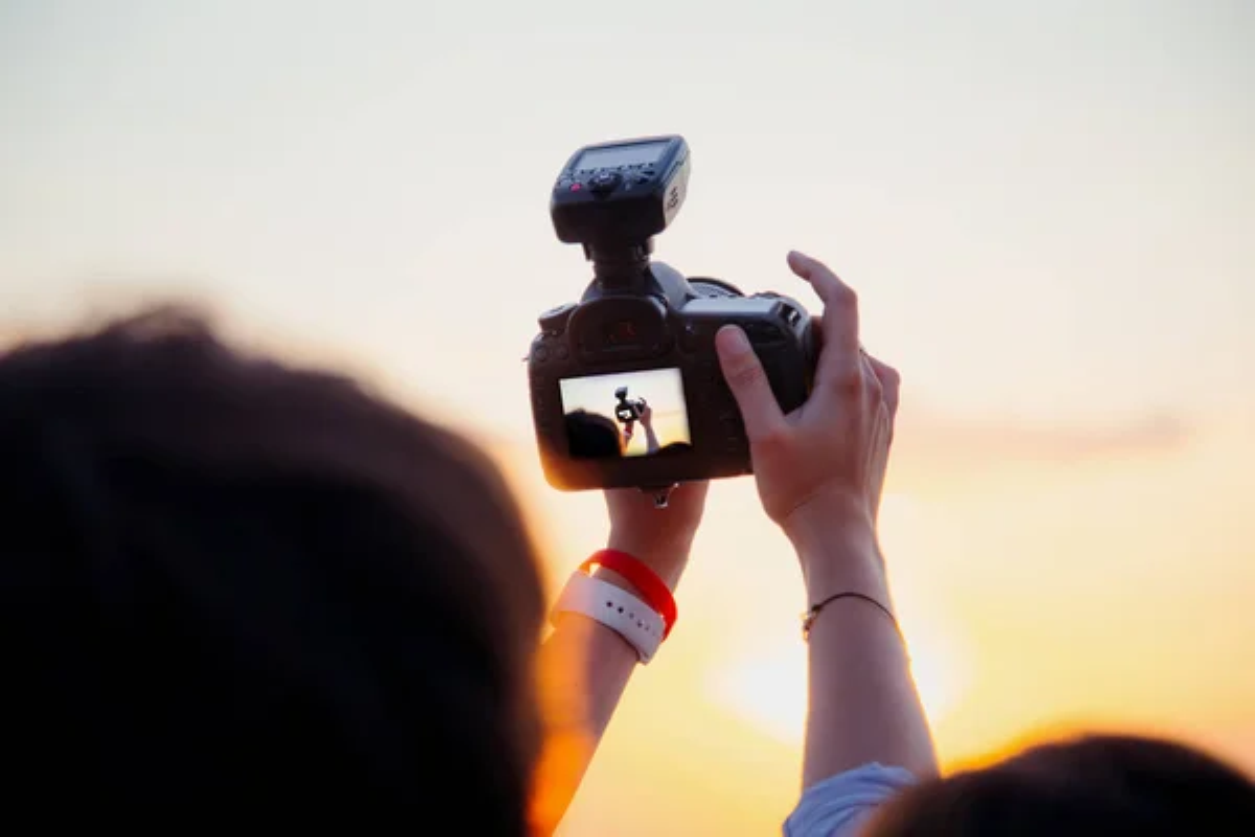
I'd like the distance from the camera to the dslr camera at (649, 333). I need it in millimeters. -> 1106 millimeters
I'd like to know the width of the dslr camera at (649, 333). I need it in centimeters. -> 15.1 centimeters
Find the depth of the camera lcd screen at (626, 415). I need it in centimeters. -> 112.6 centimeters
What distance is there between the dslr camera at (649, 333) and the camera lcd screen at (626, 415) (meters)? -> 0.049 meters
